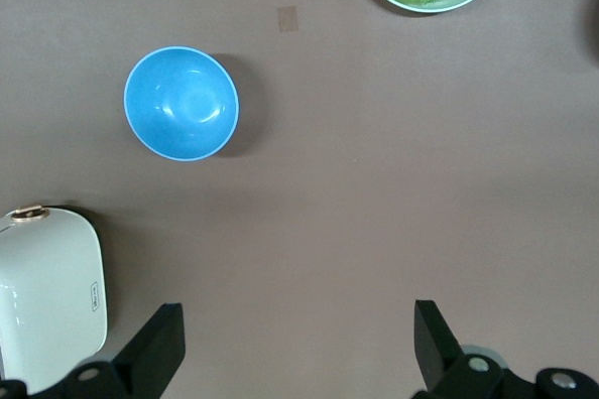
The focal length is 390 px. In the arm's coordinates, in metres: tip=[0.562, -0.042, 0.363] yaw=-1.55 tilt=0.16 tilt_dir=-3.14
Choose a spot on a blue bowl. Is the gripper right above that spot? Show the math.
Blue bowl: at (180, 96)
Spot straight below the gripper: (318, 140)
Offset right in the picture ≈ -0.178 m
Offset up in the picture ≈ 0.064 m
Picture right, in the arm's axes = (cos(yaw), sin(yaw)) = (cos(-1.55), sin(-1.55)) = (0.021, -1.000)
Picture up, in the arm's axes = (-sin(yaw), cos(yaw)) = (1.000, 0.021)
Move = offset right × picture right + offset up × picture up = -0.178 × (0.021, -1.000) + 0.064 × (1.000, 0.021) = (0.060, 0.179) m
New position = tip + move = (0.562, -0.042) + (0.060, 0.179) = (0.622, 0.137) m
Length of the move = √(0.060² + 0.179²) = 0.189 m
Lined up (within 0.02 m)? 0.189 ≥ 0.02, so no
